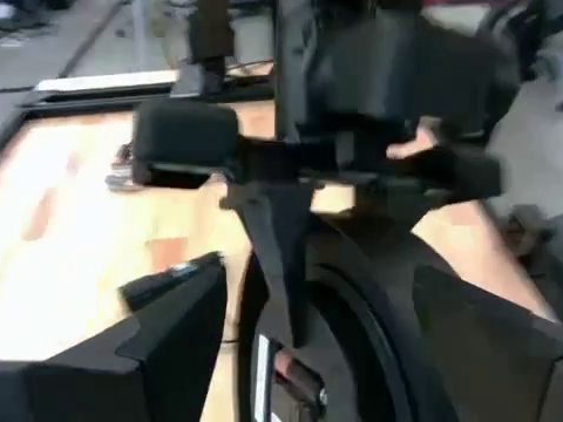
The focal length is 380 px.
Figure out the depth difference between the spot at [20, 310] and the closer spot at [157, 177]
Roughly 23.5 centimetres farther from the camera.
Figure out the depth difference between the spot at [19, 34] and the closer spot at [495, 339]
Roughly 333.7 centimetres farther from the camera.
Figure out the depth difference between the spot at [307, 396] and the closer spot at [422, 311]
Roughly 9.7 centimetres farther from the camera.
